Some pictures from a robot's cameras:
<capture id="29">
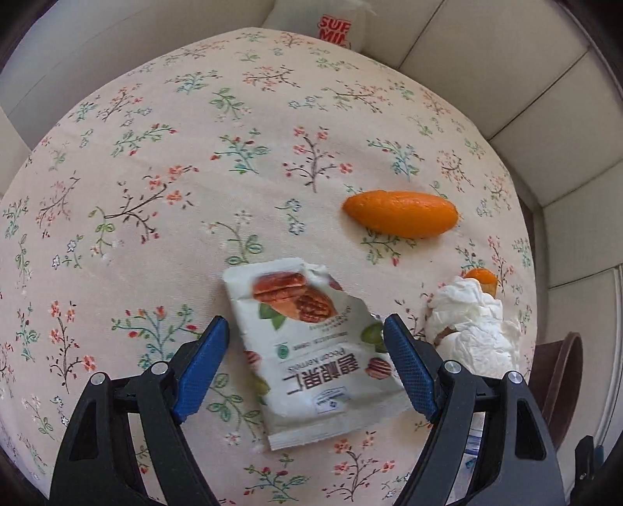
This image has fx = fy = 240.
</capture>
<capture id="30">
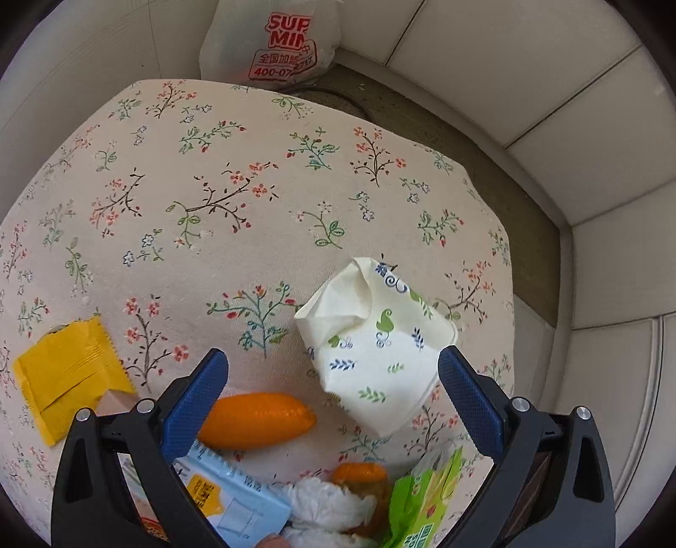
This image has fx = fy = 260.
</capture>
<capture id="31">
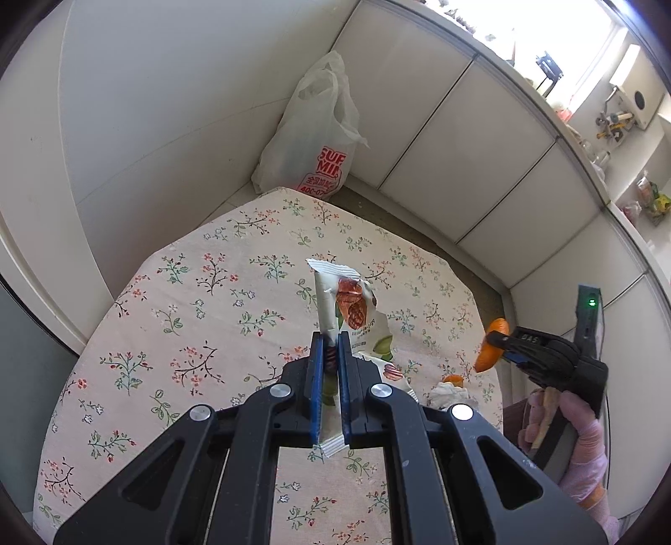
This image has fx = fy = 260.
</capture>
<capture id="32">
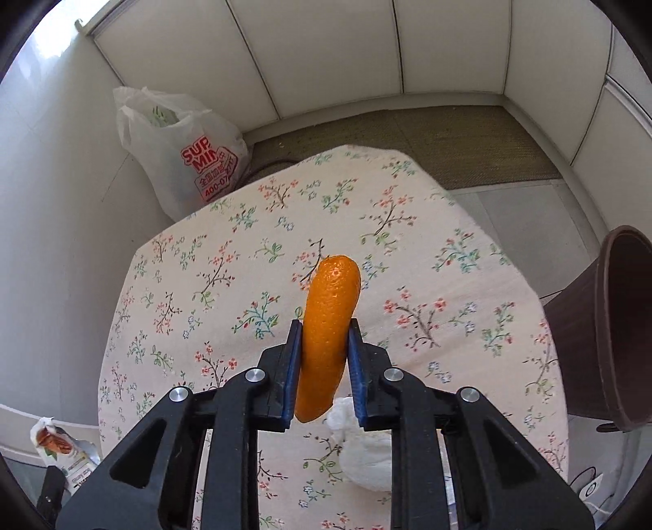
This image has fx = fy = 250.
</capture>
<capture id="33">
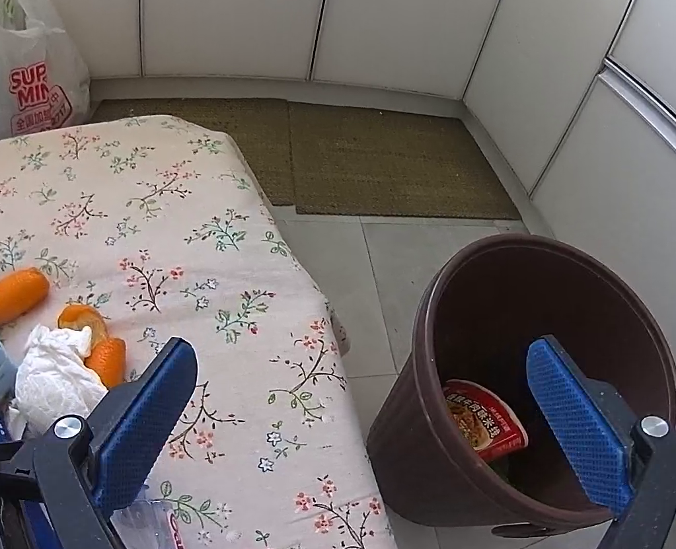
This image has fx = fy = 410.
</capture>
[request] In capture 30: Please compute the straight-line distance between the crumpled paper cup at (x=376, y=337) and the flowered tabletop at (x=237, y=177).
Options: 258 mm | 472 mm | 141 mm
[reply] 141 mm
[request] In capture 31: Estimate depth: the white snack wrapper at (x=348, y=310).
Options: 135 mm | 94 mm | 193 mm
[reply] 135 mm
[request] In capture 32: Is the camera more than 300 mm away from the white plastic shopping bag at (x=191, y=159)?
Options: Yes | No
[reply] Yes
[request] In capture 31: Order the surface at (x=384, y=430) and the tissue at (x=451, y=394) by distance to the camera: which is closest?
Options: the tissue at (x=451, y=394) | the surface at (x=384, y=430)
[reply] the surface at (x=384, y=430)
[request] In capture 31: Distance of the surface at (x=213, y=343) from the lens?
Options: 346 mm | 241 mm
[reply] 241 mm
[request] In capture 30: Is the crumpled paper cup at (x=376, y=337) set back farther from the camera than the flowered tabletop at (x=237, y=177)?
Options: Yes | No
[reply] No
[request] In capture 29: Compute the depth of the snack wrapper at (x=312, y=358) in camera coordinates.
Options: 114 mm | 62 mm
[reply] 114 mm
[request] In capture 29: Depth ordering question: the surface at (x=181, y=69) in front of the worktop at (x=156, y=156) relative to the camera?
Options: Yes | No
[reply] No
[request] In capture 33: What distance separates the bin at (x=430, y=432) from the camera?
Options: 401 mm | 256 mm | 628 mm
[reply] 256 mm
